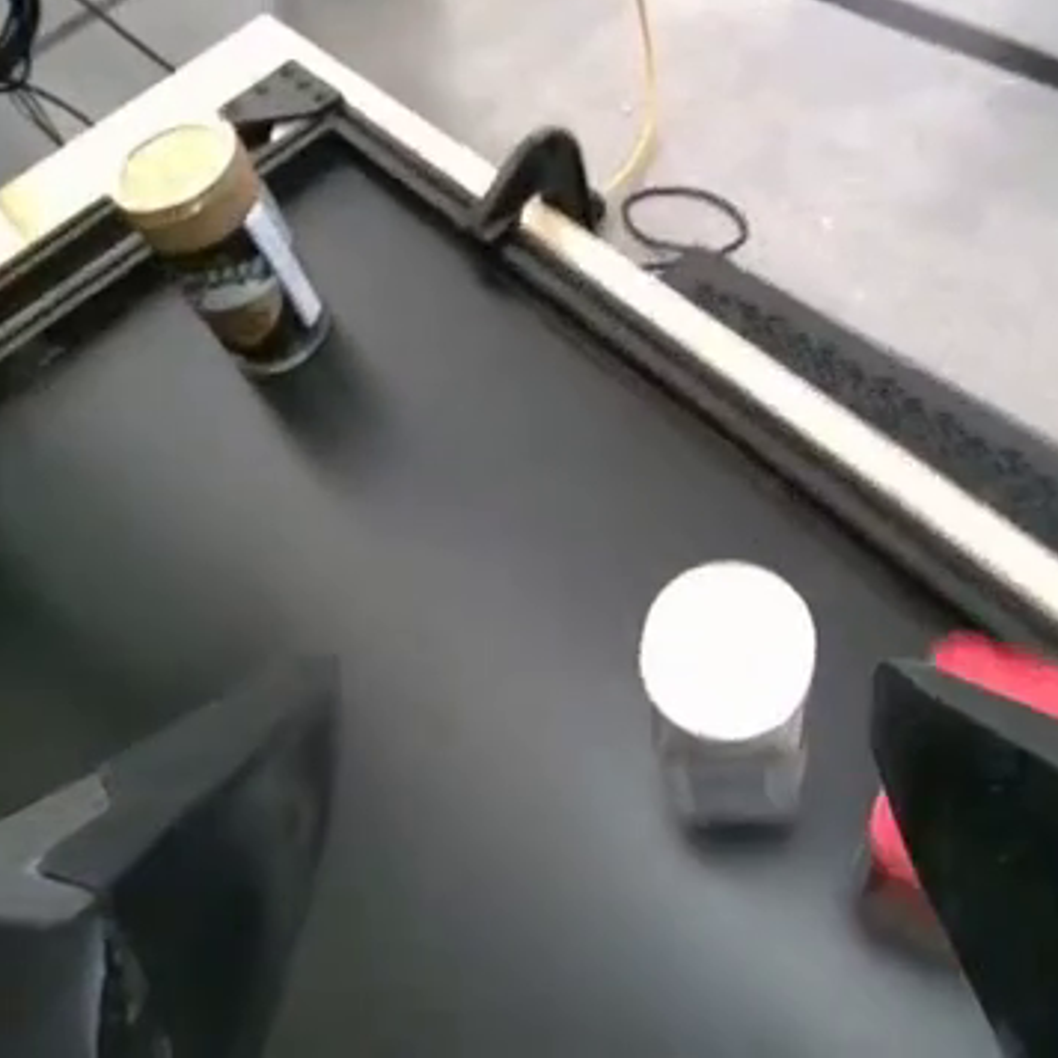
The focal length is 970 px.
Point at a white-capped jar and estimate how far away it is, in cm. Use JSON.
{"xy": [726, 696], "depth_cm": 24.6}
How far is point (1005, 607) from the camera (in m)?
0.339
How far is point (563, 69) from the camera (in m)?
1.979
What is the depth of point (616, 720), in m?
0.361
